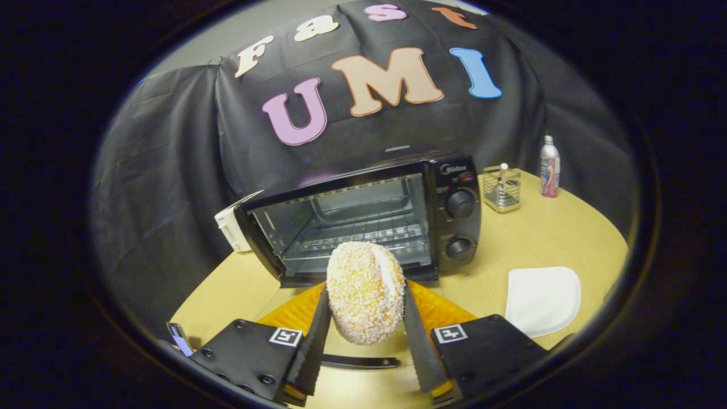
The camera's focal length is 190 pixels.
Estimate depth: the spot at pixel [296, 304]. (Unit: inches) The depth is 3.8 inches.
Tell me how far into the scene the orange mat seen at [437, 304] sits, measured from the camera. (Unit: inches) 3.8 inches, roughly.
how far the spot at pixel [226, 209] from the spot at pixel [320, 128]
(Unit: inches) It comes to 18.5 inches.
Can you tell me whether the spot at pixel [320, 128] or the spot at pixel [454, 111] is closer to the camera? The spot at pixel [454, 111] is nearer.
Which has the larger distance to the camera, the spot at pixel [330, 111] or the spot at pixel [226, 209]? The more distant is the spot at pixel [330, 111].
